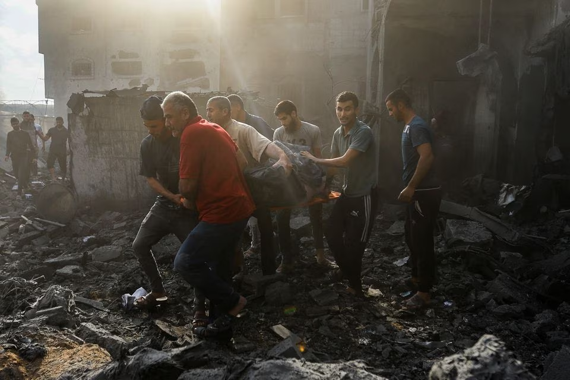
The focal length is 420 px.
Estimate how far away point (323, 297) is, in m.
4.715
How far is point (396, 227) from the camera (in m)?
7.889
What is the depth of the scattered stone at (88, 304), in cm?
483.2
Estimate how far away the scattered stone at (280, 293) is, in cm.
464.8
